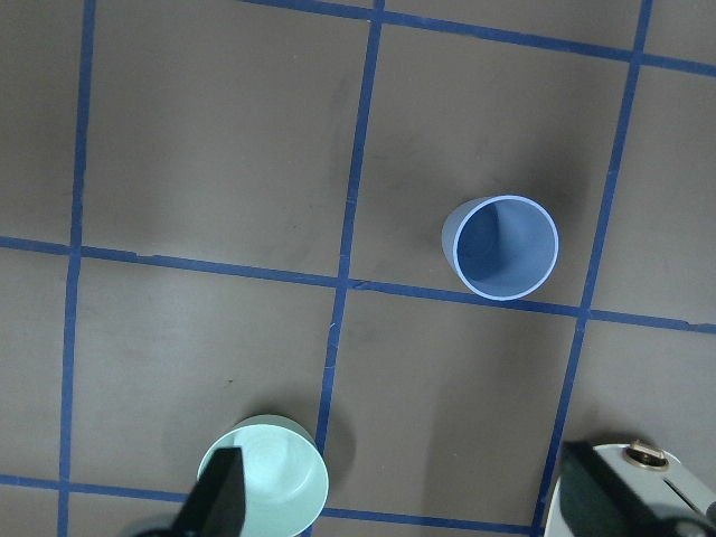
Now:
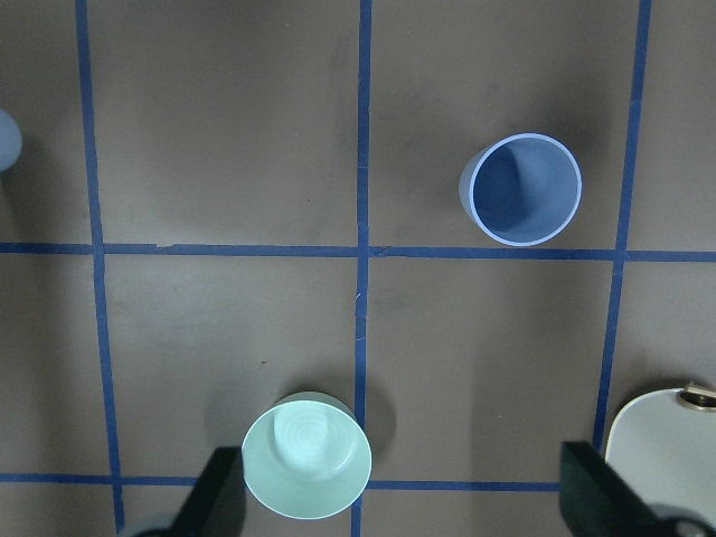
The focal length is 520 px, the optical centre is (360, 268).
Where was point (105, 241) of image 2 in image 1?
[84, 243]
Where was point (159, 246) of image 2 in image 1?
[139, 255]
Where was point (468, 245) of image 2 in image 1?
[443, 288]
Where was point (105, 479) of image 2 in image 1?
[52, 484]
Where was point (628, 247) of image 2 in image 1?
[592, 306]
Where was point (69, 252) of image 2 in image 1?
[44, 250]
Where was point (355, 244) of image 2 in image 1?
[335, 275]
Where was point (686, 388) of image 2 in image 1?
[632, 445]
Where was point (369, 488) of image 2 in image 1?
[322, 515]
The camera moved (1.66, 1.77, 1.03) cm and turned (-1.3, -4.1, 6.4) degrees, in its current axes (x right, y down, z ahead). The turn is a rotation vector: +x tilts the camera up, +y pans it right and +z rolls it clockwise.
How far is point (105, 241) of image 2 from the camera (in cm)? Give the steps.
In image 1: (84, 243)
Lens distortion: small
Corrected for the turn = (84, 243) rotated by (1.3, 4.1, -6.4) degrees = (128, 260)
Shift in x = 128 − 105 = 23 px
Pixels from centre = 128 − 360 = -232 px
Depth = (focal length × move right − pixels from centre × move ahead) ÷ shift = (520 × 1.66 − (-232) × 1.03) ÷ 23 = (863.2 − (-238.96)) ÷ 23 = 1102.16 ÷ 23 = 47.9 cm
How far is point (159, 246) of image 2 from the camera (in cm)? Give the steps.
In image 1: (139, 255)
Lens distortion: small
Corrected for the turn = (139, 255) rotated by (1.3, 4.1, -6.4) degrees = (181, 266)
Shift in x = 181 − 159 = 22 px
Pixels from centre = 181 − 360 = -179 px
Depth = (focal length × move right − pixels from centre × move ahead) ÷ shift = (520 × 1.66 − (-179) × 1.03) ÷ 22 = (863.2 − (-184.37)) ÷ 22 = 1047.57 ÷ 22 = 47.6 cm
